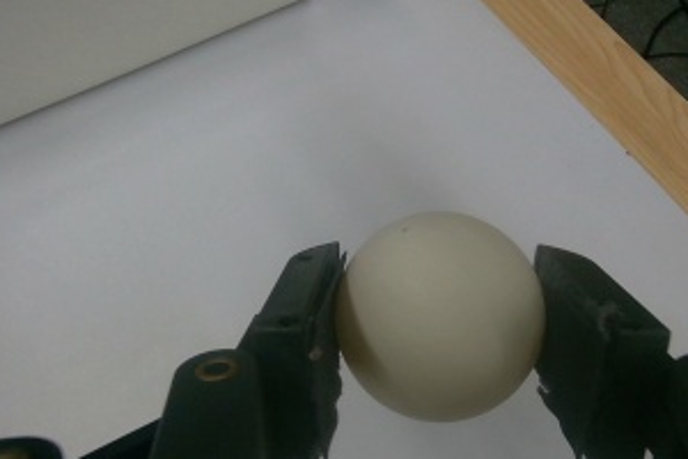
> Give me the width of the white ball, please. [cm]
3.7 centimeters
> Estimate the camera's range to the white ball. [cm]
8.5 centimeters
